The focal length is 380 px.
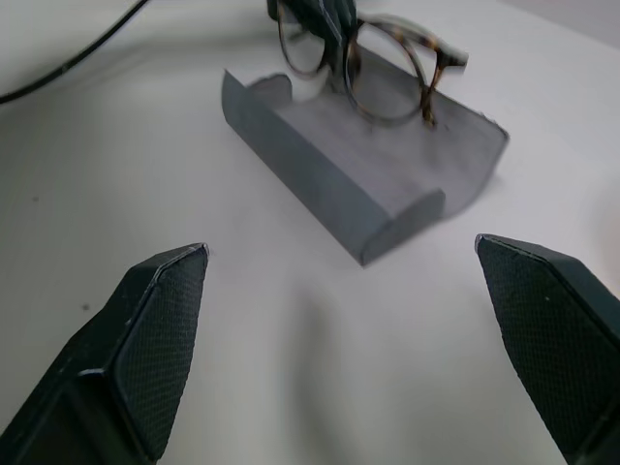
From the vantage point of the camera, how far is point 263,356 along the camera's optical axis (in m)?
0.163

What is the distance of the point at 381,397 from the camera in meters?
0.153

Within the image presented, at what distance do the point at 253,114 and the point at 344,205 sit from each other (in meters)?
0.088

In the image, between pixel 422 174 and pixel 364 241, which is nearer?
pixel 364 241

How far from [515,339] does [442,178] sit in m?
0.176

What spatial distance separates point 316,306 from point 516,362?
4.24 inches

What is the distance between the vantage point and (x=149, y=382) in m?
0.065

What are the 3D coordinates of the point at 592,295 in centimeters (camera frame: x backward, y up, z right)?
(-6.5, -1.1, 5.0)

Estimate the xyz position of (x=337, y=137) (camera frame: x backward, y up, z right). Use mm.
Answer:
(-276, 68, 24)

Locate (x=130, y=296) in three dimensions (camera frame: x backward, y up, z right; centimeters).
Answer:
(-6.7, -1.2, -3.1)

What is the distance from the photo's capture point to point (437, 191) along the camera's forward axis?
0.643ft

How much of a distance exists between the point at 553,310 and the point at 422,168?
0.194 m

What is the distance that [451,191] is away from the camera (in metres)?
0.242

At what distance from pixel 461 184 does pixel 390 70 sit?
8.6 centimetres

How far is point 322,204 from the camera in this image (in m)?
0.209

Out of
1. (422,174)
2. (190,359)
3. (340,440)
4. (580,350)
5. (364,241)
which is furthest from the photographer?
(422,174)

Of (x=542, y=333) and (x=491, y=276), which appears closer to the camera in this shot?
(x=542, y=333)

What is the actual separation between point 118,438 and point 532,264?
82mm

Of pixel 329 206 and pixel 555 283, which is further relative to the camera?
pixel 329 206

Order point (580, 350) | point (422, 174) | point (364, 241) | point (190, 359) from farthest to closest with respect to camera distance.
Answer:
point (422, 174) > point (364, 241) > point (190, 359) > point (580, 350)

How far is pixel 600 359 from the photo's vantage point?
0.060 meters

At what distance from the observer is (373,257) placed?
19.9 cm

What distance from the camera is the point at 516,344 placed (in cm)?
8.2
